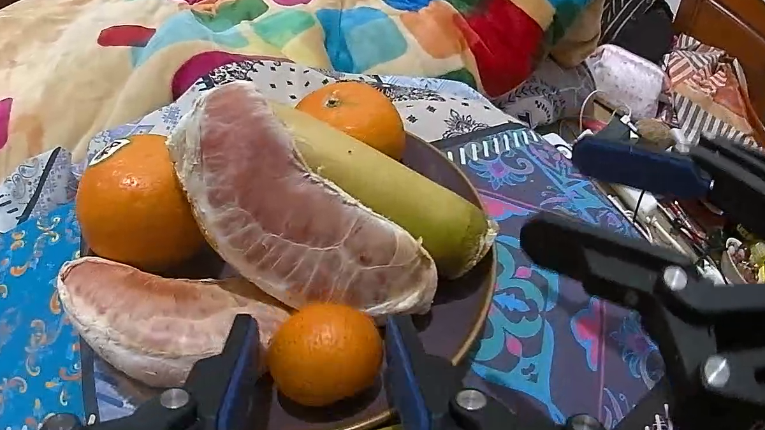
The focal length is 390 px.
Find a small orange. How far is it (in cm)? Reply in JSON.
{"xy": [324, 354], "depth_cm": 10.8}
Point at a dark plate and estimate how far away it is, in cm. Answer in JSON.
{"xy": [458, 319], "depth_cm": 14.3}
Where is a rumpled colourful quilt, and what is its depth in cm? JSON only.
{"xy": [260, 13], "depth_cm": 50.4}
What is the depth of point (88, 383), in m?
0.14
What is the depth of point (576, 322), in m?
0.16
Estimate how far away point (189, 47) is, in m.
0.36
